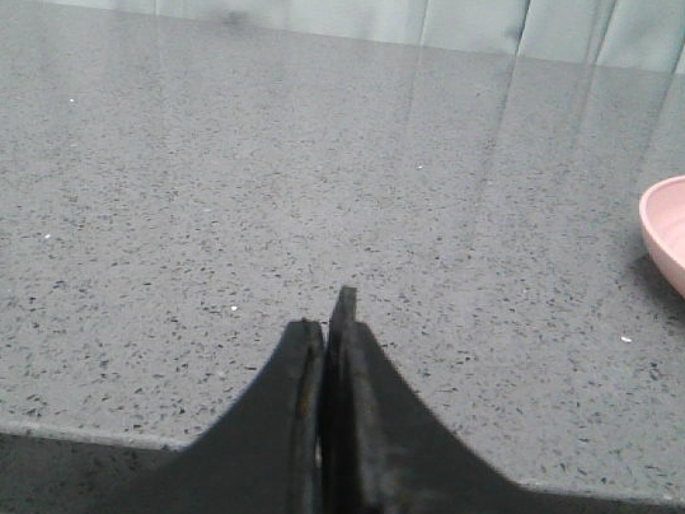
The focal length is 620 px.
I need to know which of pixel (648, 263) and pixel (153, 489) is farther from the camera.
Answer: Pixel (648, 263).
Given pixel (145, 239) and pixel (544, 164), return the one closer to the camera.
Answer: Pixel (145, 239).
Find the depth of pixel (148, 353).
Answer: 22.5 centimetres.
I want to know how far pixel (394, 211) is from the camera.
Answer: 34.4 centimetres.
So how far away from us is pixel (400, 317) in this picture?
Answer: 25.9 centimetres.
